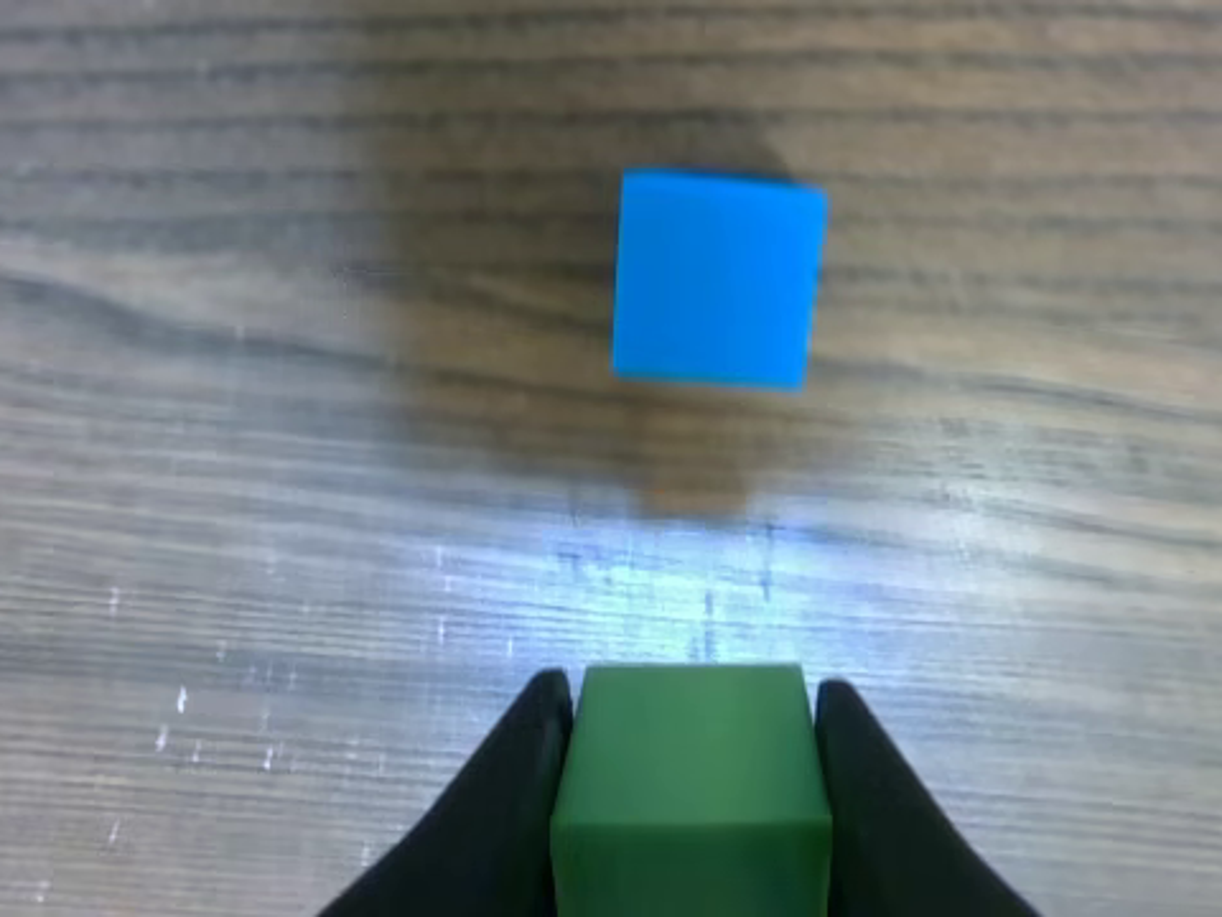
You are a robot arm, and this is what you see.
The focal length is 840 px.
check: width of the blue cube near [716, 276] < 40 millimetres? yes
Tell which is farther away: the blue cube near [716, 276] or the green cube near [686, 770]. blue cube
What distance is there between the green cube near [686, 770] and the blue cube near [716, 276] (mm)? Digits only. 60
